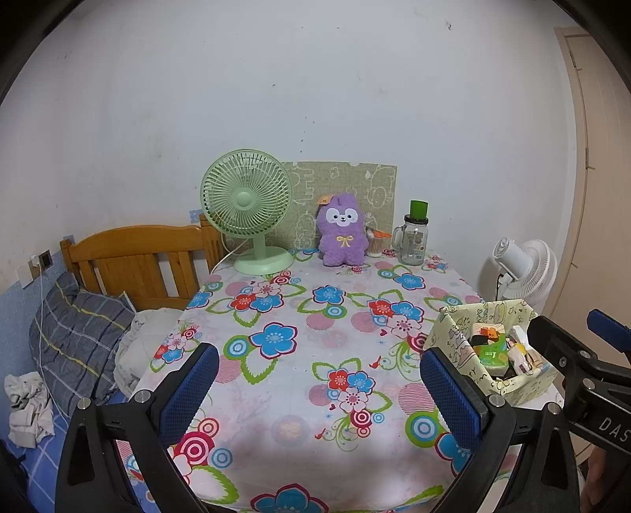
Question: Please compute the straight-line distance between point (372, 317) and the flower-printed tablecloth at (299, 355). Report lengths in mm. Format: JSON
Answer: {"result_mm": 170}

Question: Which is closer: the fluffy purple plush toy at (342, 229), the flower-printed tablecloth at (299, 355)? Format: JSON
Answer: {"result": "flower-printed tablecloth"}

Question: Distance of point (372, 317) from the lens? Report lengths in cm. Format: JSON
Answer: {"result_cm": 46.5}

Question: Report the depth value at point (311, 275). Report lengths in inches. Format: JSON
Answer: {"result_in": 24.7}

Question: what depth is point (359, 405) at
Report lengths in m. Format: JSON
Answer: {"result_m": 0.287}

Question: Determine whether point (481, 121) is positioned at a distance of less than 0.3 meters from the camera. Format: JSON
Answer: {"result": false}

